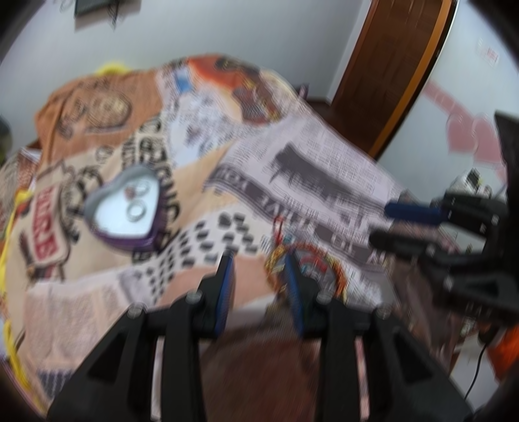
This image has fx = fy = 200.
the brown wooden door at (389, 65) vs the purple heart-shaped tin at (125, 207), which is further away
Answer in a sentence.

From the camera's viewpoint, the farther of the brown wooden door at (389, 65) and the purple heart-shaped tin at (125, 207) is the brown wooden door.

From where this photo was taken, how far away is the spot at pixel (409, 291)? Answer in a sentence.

The estimated depth of the spot at pixel (409, 291) from the camera is 14.2 centimetres.

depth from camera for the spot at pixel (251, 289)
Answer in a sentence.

The spot at pixel (251, 289) has a depth from the camera of 13.5 centimetres.

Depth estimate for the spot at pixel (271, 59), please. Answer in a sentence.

The spot at pixel (271, 59) appears at a camera distance of 126.8 centimetres.

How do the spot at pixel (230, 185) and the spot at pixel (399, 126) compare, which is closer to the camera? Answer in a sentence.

Comparing the spot at pixel (230, 185) with the spot at pixel (399, 126), the nearer to the camera is the spot at pixel (230, 185).

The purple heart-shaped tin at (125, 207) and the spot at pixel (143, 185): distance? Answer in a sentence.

Taking depth into account, the purple heart-shaped tin at (125, 207) and the spot at pixel (143, 185) are 3.4 centimetres apart.

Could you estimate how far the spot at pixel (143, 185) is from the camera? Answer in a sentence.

Measured from the camera, the spot at pixel (143, 185) is 19.2 centimetres away.

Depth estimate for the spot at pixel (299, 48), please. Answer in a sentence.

Along the camera's viewing axis, the spot at pixel (299, 48) is 126.3 centimetres out.

